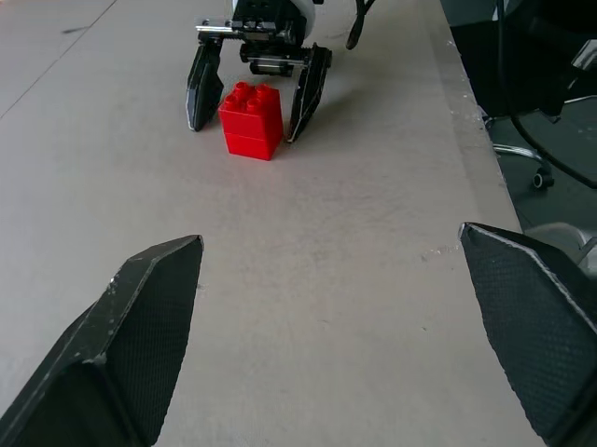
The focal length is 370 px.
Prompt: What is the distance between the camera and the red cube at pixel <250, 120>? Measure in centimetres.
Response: Around 23.9 cm.

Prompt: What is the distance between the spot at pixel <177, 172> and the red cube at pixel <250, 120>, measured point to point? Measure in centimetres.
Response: My estimate is 6.4 cm.

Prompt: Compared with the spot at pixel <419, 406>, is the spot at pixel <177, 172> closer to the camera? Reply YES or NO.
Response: NO.

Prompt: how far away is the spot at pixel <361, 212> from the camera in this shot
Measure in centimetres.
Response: Somewhere near 22.3 cm.

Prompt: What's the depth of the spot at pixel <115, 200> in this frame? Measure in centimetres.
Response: About 24.3 cm from the camera.

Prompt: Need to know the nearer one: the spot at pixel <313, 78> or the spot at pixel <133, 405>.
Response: The spot at pixel <133, 405> is closer.

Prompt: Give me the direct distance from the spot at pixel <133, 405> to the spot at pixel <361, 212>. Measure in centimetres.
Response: Close to 17.7 cm.

